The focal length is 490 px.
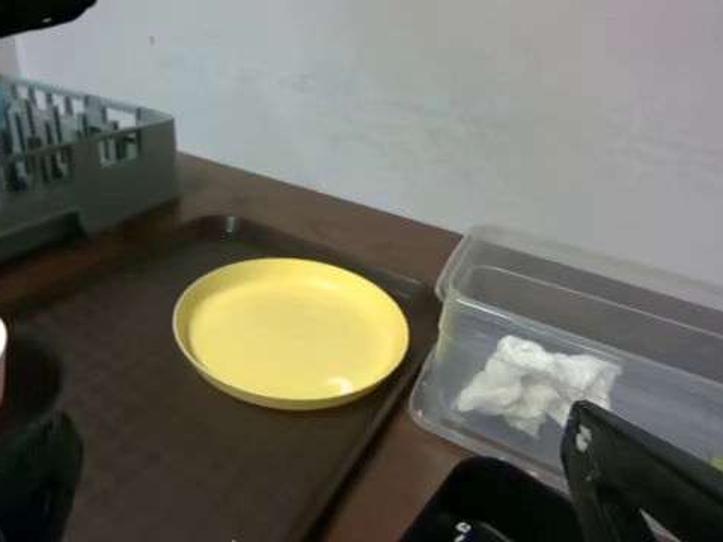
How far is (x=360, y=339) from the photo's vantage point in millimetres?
399

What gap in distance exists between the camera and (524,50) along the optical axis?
20.46 inches

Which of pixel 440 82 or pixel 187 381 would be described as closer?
pixel 187 381

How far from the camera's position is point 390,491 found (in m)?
0.29

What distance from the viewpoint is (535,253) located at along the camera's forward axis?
14.86 inches

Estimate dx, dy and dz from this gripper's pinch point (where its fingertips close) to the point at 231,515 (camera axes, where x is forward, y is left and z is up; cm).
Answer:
(16.1, 6.0, -9.7)

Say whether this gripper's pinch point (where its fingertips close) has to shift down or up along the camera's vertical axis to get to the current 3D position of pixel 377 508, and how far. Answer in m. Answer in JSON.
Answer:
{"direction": "down", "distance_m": 0.099}

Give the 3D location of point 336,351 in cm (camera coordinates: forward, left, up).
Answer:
(38.3, 2.0, -6.3)

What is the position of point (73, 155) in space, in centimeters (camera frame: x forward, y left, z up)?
(45.6, 28.6, 11.4)

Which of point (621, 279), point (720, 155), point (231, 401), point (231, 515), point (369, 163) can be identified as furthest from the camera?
point (369, 163)

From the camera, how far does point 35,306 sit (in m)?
0.38

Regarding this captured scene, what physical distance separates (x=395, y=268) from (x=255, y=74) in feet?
1.16

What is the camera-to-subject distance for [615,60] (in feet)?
1.61

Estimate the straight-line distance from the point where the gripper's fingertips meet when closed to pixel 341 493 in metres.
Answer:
0.21

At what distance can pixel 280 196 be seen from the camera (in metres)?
0.66

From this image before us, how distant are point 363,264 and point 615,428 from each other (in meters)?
0.41

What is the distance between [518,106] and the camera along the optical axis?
0.54 metres

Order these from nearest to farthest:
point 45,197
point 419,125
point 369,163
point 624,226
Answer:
1. point 45,197
2. point 624,226
3. point 419,125
4. point 369,163

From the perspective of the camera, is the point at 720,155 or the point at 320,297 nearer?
the point at 320,297

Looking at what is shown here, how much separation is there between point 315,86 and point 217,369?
1.393ft

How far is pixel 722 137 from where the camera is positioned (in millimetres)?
482

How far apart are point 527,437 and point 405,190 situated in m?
0.39

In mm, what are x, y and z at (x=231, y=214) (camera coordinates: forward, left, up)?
(588, 161, 69)

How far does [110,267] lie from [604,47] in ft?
1.70

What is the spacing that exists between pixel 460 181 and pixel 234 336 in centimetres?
34.9

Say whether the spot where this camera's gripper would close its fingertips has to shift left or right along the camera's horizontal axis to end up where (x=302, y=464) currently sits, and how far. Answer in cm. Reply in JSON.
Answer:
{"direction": "left", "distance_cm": 2.6}

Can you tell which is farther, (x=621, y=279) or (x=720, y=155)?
(x=720, y=155)
